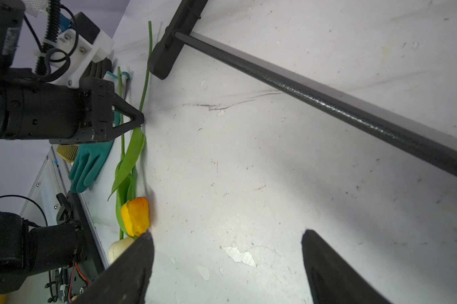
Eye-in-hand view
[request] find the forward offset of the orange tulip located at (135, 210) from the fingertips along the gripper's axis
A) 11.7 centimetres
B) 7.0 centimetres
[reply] A
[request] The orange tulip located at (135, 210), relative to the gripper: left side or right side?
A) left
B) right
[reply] A
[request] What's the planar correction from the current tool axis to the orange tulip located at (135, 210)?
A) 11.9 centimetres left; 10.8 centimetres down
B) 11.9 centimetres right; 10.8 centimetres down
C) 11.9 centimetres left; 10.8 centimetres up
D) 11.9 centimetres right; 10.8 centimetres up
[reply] A
